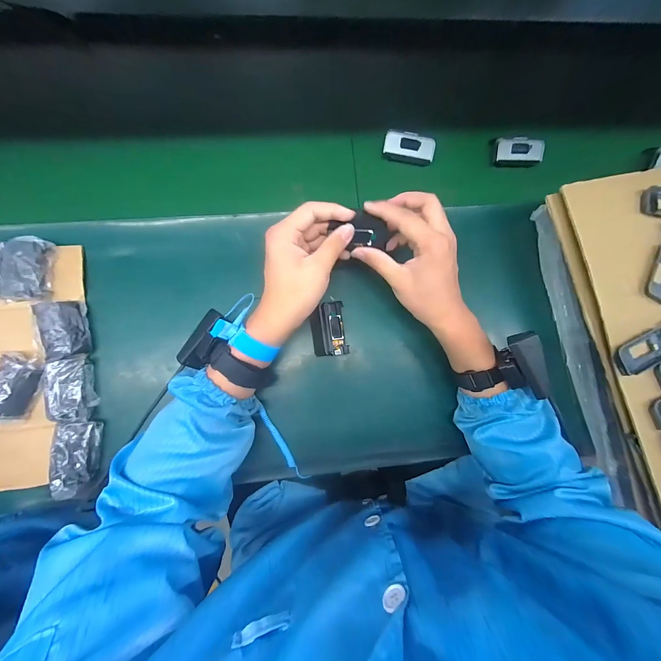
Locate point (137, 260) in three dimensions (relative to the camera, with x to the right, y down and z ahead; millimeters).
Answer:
(-260, -94, 389)

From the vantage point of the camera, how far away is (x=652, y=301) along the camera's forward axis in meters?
0.355

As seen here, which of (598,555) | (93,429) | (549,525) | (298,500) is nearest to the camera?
(598,555)

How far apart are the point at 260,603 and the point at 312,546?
0.279 ft

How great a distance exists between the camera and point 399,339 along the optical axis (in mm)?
406

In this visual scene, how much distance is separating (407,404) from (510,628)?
22.3cm

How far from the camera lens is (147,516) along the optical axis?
26.6 centimetres

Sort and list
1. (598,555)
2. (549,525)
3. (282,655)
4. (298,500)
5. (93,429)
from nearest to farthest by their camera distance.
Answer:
(282,655) → (598,555) → (549,525) → (93,429) → (298,500)

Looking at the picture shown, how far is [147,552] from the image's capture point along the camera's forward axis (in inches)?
9.72

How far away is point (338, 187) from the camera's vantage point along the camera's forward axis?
43.3cm

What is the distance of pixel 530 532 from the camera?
0.301 meters

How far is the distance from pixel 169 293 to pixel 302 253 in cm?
20.9

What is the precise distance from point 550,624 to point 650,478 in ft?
0.880

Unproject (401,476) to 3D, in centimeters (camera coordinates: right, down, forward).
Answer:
(12.8, 26.2, 51.8)

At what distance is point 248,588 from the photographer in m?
0.249

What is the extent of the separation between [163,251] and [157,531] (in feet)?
1.060

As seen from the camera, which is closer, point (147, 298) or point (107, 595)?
point (107, 595)

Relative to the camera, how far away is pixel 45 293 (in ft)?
1.185

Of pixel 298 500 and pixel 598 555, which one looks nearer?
pixel 598 555

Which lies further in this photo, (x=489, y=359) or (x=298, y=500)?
(x=298, y=500)

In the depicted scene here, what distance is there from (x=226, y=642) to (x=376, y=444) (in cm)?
23.5

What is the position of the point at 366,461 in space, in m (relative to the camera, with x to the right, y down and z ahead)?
(0.047, 0.174, 0.382)

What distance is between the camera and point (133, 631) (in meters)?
0.199
